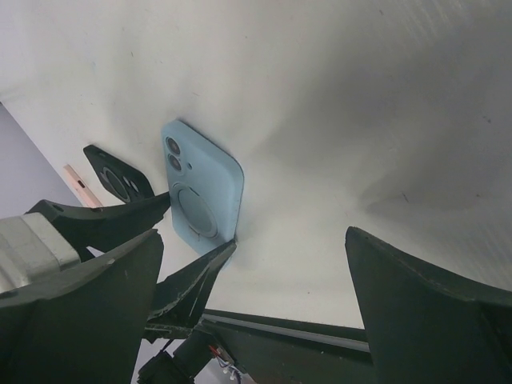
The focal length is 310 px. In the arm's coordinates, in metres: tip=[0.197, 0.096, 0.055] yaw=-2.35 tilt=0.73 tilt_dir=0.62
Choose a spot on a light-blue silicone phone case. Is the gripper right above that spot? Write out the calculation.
Light-blue silicone phone case: pixel (204, 188)
Spot straight below the gripper: (308, 185)
Offset right in the picture ≈ -0.082 m
Offset up in the picture ≈ -0.045 m
Picture right, in the arm's axes = (cos(yaw), sin(yaw)) = (cos(-2.35), sin(-2.35)) = (-0.703, -0.711)
Picture up, in the arm's axes = (-sin(yaw), cos(yaw)) = (0.711, -0.703)
Move = offset right * picture right + offset up * picture up = -0.082 * (-0.703, -0.711) + (-0.045) * (0.711, -0.703) = (0.026, 0.090) m
Target = tip + move = (0.197, 0.096) + (0.026, 0.090) = (0.223, 0.186) m
Length of the move = sqrt(0.026^2 + 0.090^2) = 0.094 m
Lined up (within 0.02 m)? 0.094 >= 0.02, so no
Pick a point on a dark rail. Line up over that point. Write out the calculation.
Dark rail: pixel (280, 332)
Spot straight below the gripper: (308, 185)
Offset right in the picture ≈ -0.011 m
Offset up in the picture ≈ -0.230 m
Picture right, in the arm's axes = (cos(yaw), sin(yaw)) = (cos(-2.35), sin(-2.35)) = (-0.703, -0.711)
Picture up, in the arm's axes = (-sin(yaw), cos(yaw)) = (0.711, -0.703)
Move = offset right * picture right + offset up * picture up = -0.011 * (-0.703, -0.711) + (-0.230) * (0.711, -0.703) = (-0.156, 0.170) m
Target = tip + move = (0.197, 0.096) + (-0.156, 0.170) = (0.041, 0.266) m
Length of the move = sqrt((-0.156)^2 + 0.170^2) = 0.231 m
Lined up before the move (within 0.02 m)? 0.231 >= 0.02, so no
